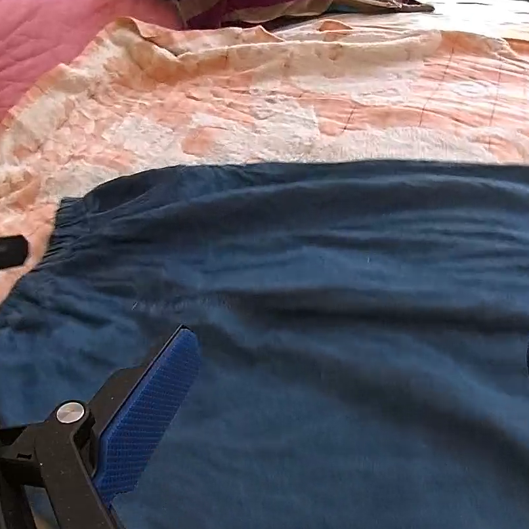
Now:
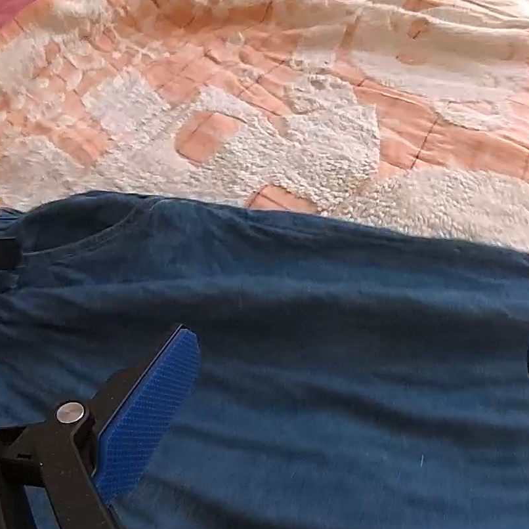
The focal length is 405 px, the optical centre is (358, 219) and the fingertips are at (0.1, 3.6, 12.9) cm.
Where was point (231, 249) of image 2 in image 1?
[235, 186]
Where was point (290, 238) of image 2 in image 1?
[270, 175]
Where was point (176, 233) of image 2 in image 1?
[199, 181]
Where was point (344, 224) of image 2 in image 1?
[301, 163]
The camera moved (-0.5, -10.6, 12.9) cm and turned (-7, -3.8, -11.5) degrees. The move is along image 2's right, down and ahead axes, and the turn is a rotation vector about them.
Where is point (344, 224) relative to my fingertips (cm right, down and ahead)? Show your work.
Same point in image 1: (301, 163)
Lens distortion: small
With the camera's turn undone = (301, 163) rotated by (7, 3.8, 11.5) degrees = (344, 104)
Shift in y = 104 − 224 = -120 px
Pixels from centre = 104 − 219 = -115 px
Depth = (focal length × move down − pixels from centre × move ahead) ÷ shift = (405 × (-10.6) − (-115) × 12.9) ÷ (-120) = (-4293 − (-1483.5)) ÷ (-120) = -2809.5 ÷ (-120) = 23.4 cm
Right of the camera = (x − centre x) × depth ÷ focal length = (344 − 358) × 23.4 ÷ 405 = -0.8 cm
Down from the camera = (y − centre y) × depth ÷ focal length = (224 − 219) × 23.4 ÷ 405 = 0.3 cm
Offset = (right, down, depth) − fingertips = (-0.8, 0.3, 23.4) − (0.1, 3.6, 12.9) = (-0.9, -3.3, 10.5) cm
Would the fingertips close on that exact spot? no
